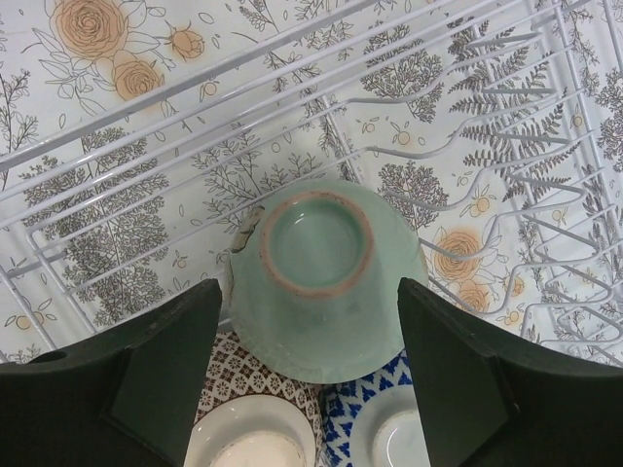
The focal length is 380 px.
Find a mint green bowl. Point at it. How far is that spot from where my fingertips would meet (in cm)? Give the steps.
Where the fingertips would meet: at (308, 287), depth ≈ 14.9 cm
Mint green bowl: at (321, 255), depth ≈ 17.4 cm
Forward = object depth − fingertip depth = 17.4 − 14.9 = 2.5 cm
Right of the fingertips ≈ 0.6 cm
Down from the fingertips ≈ -1.1 cm
Distance = √(forward² + right² + down²) = √(2.5² + 0.6² + (-1.1)²) = 2.8 cm
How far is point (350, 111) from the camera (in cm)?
26.1
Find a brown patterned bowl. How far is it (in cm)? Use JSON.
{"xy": [256, 413], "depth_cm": 18.9}
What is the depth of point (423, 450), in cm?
21.0
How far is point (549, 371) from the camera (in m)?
0.063
